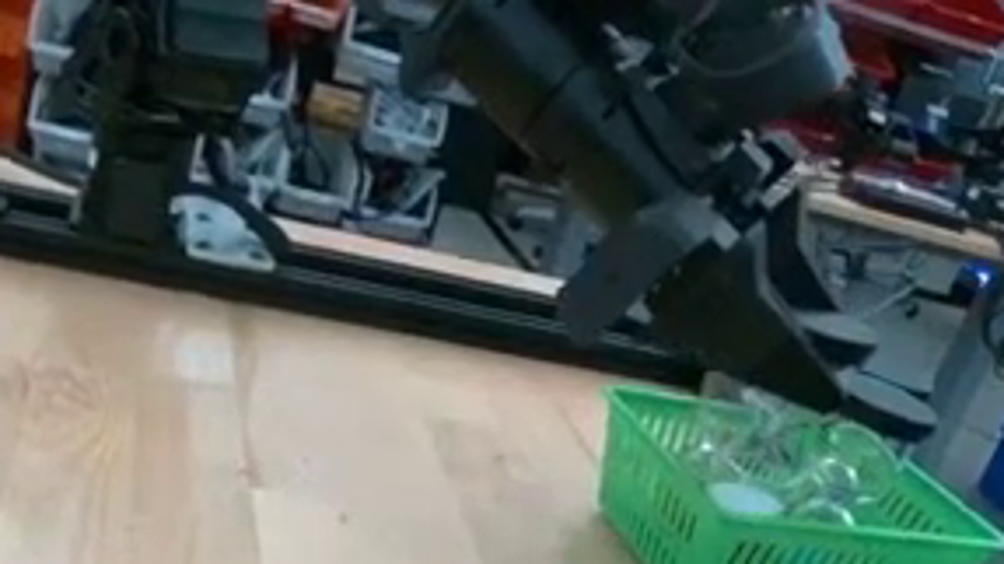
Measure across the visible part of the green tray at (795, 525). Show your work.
Real span ≈ 16.4 cm
Edge pixels: (600, 492), (986, 559)
Span in the image = √((986 − 600)² + (559 − 492)²) = 392 px
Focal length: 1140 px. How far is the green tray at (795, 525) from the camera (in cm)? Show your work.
Distance = focal length × real span ÷ span in the image = 1140 × 16.4 ÷ 392 = 47.7 cm
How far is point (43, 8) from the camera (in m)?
2.186
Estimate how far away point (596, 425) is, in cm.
63.6
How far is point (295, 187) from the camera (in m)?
2.288
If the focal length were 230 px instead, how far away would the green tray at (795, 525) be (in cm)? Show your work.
Distance = focal length × real span ÷ span in the image = 230 × 16.4 ÷ 392 = 9.6 cm
